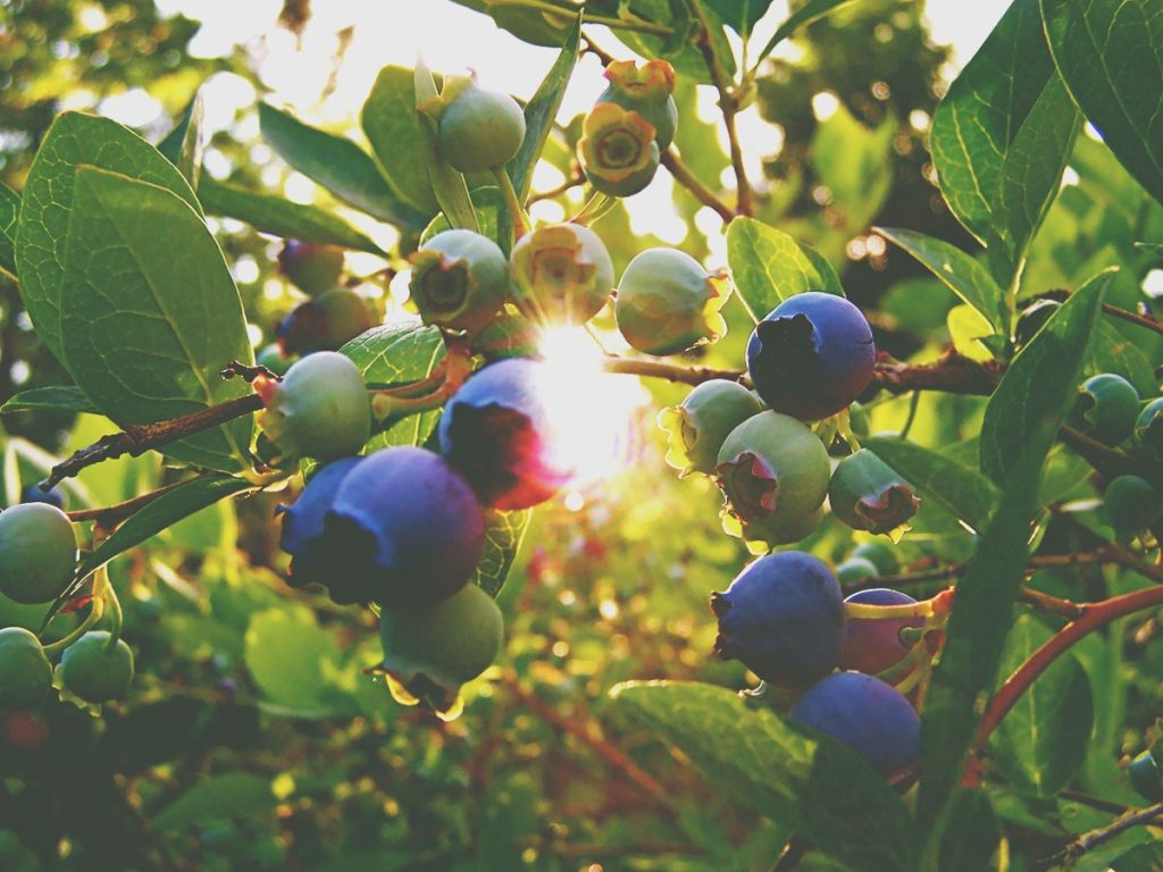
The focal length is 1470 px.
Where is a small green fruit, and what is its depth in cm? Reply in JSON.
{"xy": [442, 644], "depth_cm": 13.4}
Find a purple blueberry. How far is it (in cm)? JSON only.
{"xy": [403, 529], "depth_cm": 12.4}
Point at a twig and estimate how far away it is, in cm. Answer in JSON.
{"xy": [152, 436], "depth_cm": 14.4}
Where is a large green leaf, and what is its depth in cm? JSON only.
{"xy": [1002, 537], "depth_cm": 12.1}
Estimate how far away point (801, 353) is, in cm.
14.5
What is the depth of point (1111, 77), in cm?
15.9
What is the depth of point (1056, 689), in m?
0.191
